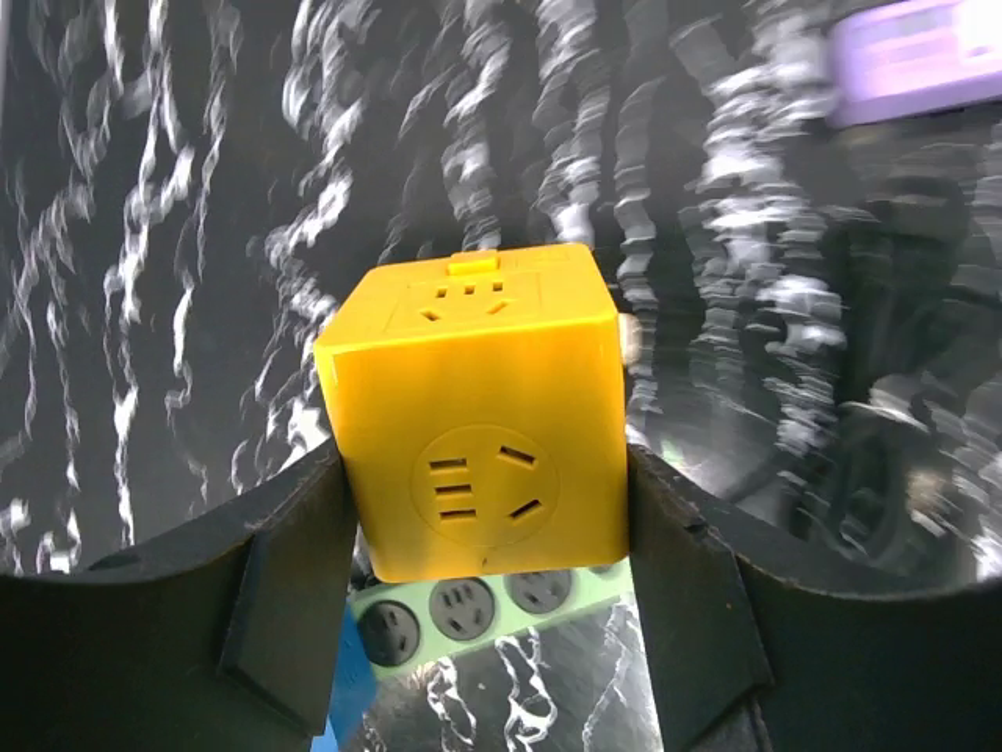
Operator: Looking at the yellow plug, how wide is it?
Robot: 0.059 m
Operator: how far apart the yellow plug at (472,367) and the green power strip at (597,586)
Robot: 0.243 m
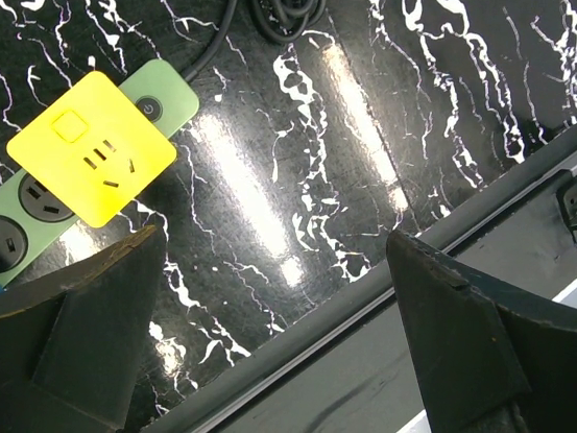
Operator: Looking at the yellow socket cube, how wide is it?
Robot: 0.058 m
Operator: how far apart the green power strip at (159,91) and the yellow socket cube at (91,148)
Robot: 0.080 m
